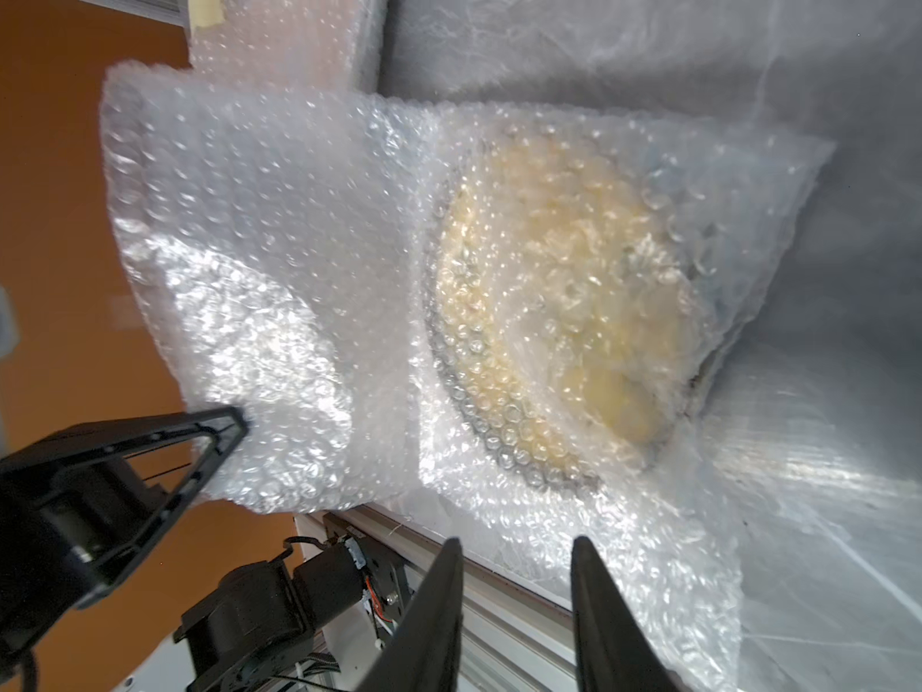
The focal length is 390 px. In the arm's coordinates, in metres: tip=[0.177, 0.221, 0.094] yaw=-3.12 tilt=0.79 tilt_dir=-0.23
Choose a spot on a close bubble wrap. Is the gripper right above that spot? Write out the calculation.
Close bubble wrap: pixel (461, 292)
Where the gripper would land: (675, 427)
Error right in the picture ≈ -0.100 m
Error up in the picture ≈ 0.043 m
Picture right, in the arm's axes = (cos(yaw), sin(yaw)) = (cos(-3.12), sin(-3.12)) = (-1.000, -0.022)
Picture up, in the arm's axes = (-sin(yaw), cos(yaw)) = (0.022, -1.000)
Move = error right * picture right + error up * picture up = -0.100 * (-1.000, -0.022) + 0.043 * (0.022, -1.000) = (0.101, -0.041) m
New position = tip + move = (0.177, 0.221) + (0.101, -0.041) = (0.278, 0.180) m
Length of the move = sqrt(0.101^2 + (-0.041)^2) = 0.109 m
Lined up (within 0.02 m)? 0.109 >= 0.02, so no
